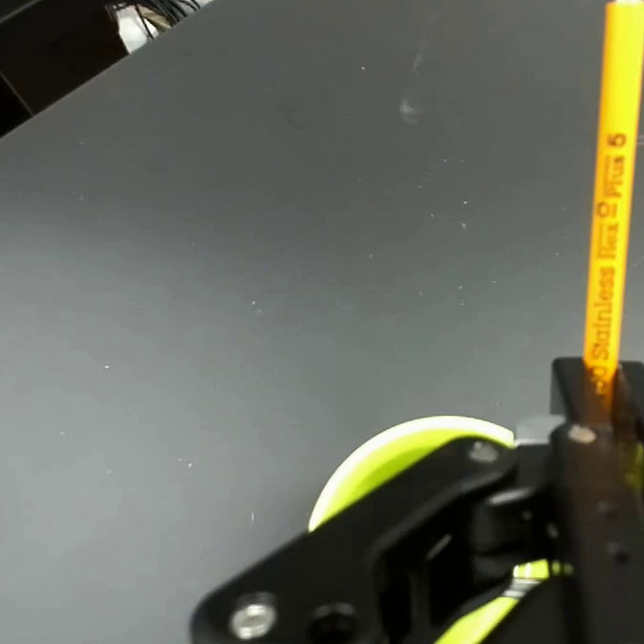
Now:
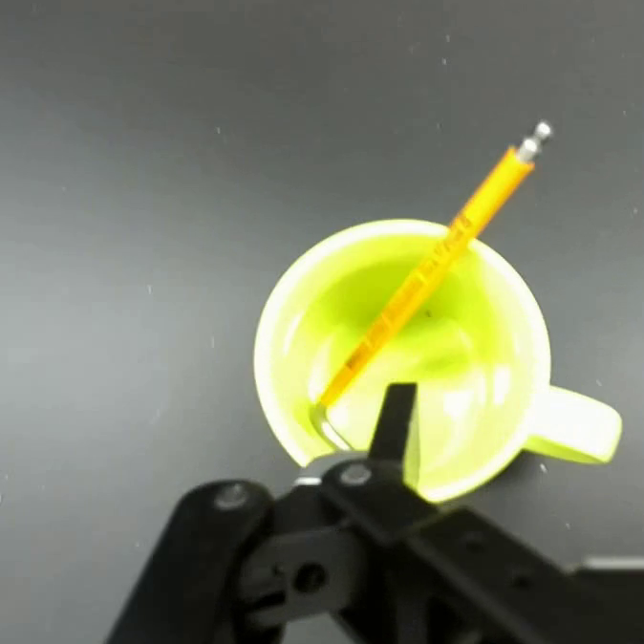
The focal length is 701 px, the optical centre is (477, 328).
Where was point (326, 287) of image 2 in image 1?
[374, 481]
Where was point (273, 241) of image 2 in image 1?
[309, 412]
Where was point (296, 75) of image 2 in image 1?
[327, 251]
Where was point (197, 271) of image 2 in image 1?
[236, 447]
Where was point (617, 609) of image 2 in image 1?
on the gripper
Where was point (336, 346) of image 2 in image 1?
hidden
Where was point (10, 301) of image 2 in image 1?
[54, 488]
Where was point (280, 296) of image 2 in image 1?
[334, 501]
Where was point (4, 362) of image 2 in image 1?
[47, 552]
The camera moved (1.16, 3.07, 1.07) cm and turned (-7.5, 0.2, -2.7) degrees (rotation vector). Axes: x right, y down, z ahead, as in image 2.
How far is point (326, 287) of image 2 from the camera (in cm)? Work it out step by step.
Same point in image 1: (374, 481)
Lens distortion: small
Corrected for the turn = (374, 481) rotated by (7.5, -0.2, 2.7) degrees = (369, 382)
Parallax in y = 382 - 287 = 95 px
Pixels from centre = 382 - 328 = 54 px
Depth = (focal length * move down - pixels from centre * move ahead) / parallax = (701 * 3.07 - 54 * 1.07) / 95 = (2152.07 - 57.78) / 95 = 2094.29 / 95 = 22.0 cm
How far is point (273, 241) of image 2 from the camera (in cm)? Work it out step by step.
Same point in image 1: (309, 412)
Lens distortion: small
Corrected for the turn = (309, 412) rotated by (7.5, -0.2, 2.7) degrees = (306, 312)
Parallax in y = 312 - 241 = 71 px
Pixels from centre = 312 - 328 = -16 px
Depth = (focal length * move down - pixels from centre * move ahead) / parallax = (701 * 3.07 - (-16) * 1.07) / 71 = (2152.07 - (-17.12)) / 71 = 2169.19 / 71 = 30.6 cm
